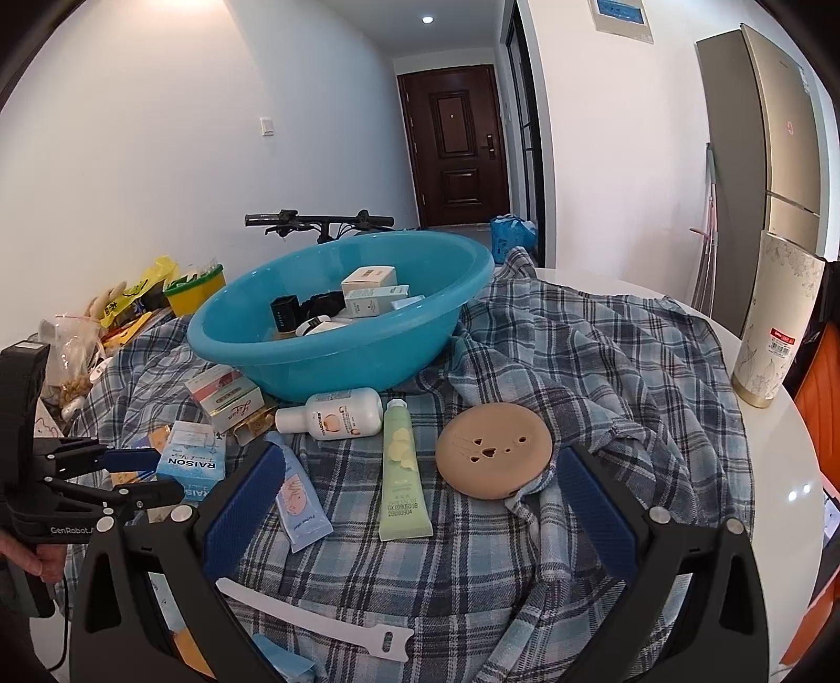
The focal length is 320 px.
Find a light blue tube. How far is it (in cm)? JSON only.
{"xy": [307, 525], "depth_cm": 18.2}
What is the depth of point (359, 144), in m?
2.135
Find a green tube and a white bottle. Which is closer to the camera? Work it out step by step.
Green tube: pixel (403, 518), depth ≈ 18.3 cm
White bottle: pixel (351, 413), depth ≈ 23.9 cm
Compare the depths: 18.3 < 23.9
Closer: green tube
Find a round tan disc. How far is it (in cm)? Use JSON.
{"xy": [494, 446], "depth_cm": 20.7}
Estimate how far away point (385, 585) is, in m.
0.152
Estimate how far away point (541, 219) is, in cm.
232.0
